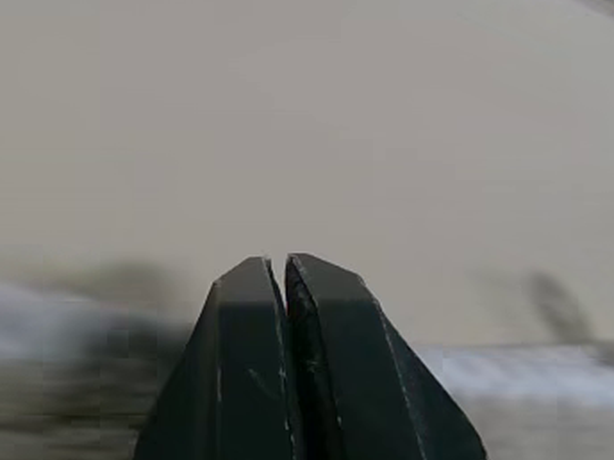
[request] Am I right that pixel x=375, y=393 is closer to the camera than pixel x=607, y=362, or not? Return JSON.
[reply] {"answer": true}
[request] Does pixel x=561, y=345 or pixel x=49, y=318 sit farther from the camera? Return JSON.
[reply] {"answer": "pixel x=561, y=345"}
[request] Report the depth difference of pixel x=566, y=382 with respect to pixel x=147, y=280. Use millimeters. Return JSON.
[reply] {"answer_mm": 32}
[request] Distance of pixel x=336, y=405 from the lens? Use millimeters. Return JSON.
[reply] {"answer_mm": 66}
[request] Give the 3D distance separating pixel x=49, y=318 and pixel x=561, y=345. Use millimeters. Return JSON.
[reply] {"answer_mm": 112}
